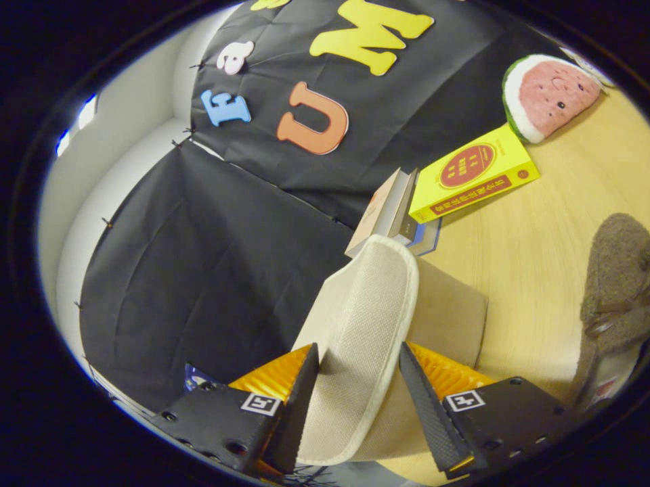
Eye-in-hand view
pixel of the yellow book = [472, 172]
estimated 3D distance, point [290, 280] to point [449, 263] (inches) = 31.5
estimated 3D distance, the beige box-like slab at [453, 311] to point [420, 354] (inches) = 3.3
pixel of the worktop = [534, 237]
